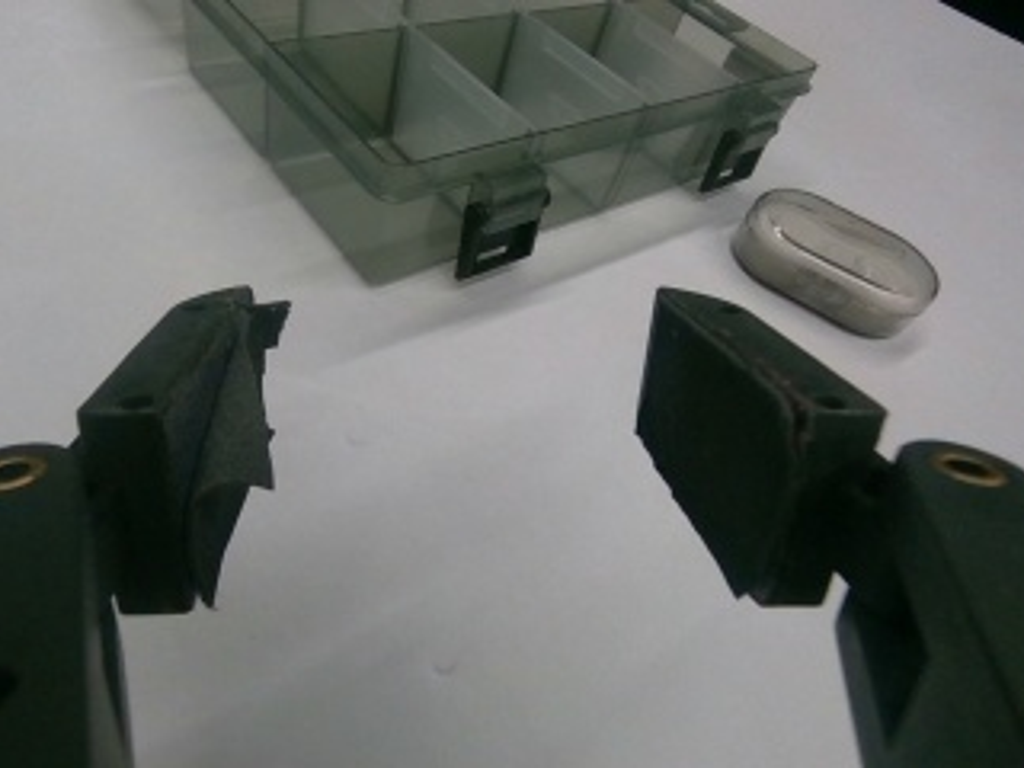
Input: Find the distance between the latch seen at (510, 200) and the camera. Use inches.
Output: 7.4in
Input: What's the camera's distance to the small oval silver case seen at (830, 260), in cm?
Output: 22.1cm
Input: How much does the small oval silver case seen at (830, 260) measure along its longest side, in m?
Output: 0.060m
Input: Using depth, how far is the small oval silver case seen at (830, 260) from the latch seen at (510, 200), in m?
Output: 0.112m
